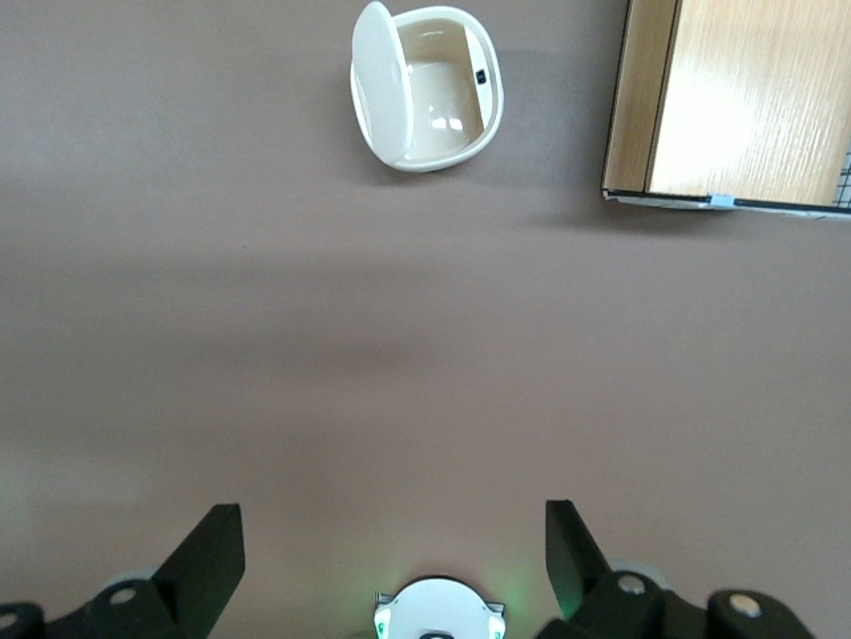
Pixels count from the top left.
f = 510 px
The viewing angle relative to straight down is 15°.
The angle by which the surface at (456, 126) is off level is 3°.
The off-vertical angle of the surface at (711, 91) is 89°.
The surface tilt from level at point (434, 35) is 87°.
